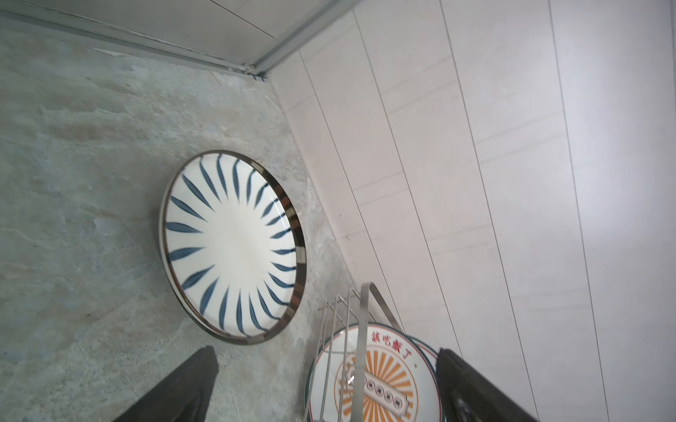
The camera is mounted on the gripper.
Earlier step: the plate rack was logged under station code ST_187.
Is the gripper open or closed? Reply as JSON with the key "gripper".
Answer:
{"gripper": "open"}
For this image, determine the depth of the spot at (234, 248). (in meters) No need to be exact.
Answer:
0.27
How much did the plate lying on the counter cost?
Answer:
The photo can't tell me what that plate cost.
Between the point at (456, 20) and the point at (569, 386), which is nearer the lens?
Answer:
point at (456, 20)
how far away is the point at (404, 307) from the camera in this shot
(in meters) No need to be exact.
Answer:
0.63
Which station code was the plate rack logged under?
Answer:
The plate rack was logged under station code ST_187.
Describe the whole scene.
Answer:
A white plate with blue leaf-like marks and a dark rim lies on a grey, marbled surface. Near the bottom, a plate with an orange pattern and red writing stands in a metal rack against a pale tiled wall. Two dark gripper fingers show at the bottom edge.
